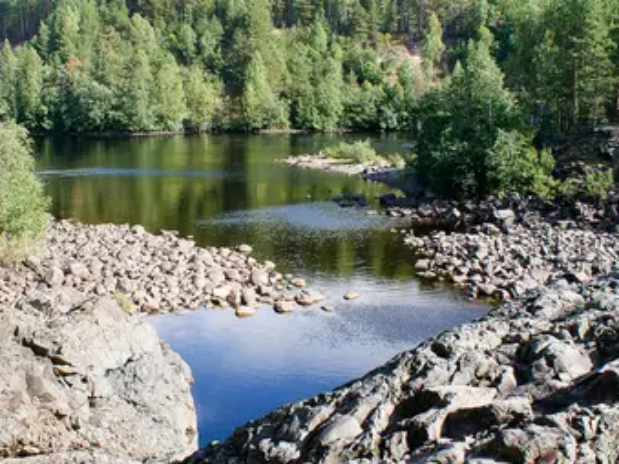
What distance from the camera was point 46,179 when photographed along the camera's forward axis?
232 ft

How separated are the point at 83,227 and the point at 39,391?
3234 cm

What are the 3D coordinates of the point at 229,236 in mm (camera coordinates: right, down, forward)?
(-4821, 268, 47787)

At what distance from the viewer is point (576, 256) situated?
42.1 m

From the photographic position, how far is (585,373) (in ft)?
35.7

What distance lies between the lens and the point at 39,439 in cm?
1720

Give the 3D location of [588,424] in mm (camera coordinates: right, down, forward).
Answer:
(3139, 2168, 9399)

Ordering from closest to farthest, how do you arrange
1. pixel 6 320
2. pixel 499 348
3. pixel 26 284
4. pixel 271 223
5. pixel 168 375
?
pixel 499 348
pixel 6 320
pixel 168 375
pixel 26 284
pixel 271 223

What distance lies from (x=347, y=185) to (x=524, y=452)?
205 ft

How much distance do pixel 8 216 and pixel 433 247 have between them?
74.8ft

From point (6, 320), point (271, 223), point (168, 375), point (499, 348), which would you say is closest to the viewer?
point (499, 348)

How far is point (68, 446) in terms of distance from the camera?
17627 millimetres

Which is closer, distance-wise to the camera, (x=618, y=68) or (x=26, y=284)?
(x=26, y=284)

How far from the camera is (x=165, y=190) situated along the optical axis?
65.3 meters

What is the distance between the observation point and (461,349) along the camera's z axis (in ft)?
38.5

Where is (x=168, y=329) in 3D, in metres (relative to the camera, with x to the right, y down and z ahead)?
(-5.56, 3.85, 31.50)

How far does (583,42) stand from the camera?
65039 millimetres

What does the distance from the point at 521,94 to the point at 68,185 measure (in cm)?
4087

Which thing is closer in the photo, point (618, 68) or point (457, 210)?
point (457, 210)

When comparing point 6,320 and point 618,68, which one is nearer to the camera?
point 6,320

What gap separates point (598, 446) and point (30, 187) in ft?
114

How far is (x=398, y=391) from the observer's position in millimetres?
11013

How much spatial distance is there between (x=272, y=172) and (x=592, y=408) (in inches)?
2719
